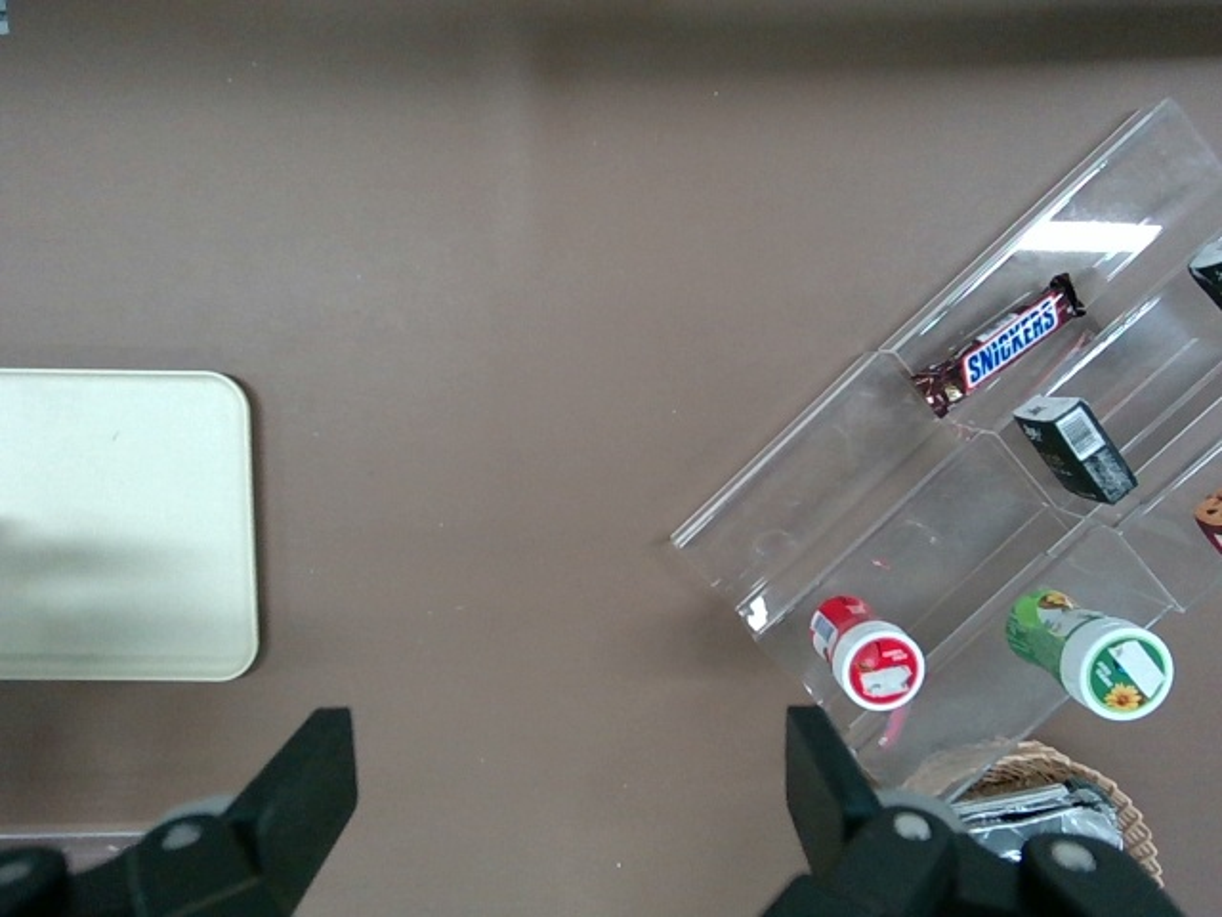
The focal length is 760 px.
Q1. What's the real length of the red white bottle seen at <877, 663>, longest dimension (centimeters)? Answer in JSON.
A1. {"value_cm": 8.2}

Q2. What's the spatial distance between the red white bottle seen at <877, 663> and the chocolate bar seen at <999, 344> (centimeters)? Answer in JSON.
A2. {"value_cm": 26.3}

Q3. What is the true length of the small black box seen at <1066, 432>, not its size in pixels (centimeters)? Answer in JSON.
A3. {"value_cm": 7.7}

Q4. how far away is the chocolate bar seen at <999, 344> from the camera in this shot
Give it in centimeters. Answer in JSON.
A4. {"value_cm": 55.3}

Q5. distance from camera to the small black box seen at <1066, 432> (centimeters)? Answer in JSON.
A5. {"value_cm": 47.1}

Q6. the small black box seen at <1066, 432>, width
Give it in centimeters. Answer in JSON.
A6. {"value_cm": 4.0}

